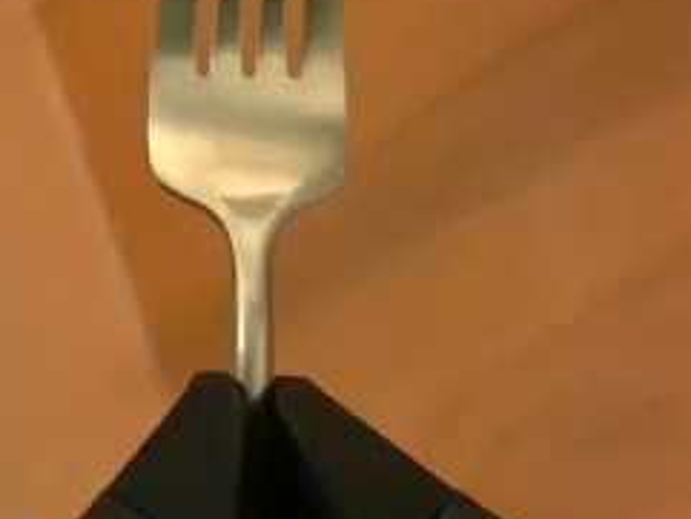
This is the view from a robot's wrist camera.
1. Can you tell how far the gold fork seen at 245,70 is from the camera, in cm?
about 10.9 centimetres
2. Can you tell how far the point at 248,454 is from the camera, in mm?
about 84 millimetres
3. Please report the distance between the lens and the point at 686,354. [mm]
about 174 millimetres
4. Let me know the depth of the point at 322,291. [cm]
about 17.1 centimetres
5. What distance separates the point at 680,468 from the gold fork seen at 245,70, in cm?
about 11.7 centimetres
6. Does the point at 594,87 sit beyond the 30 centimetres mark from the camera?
nope
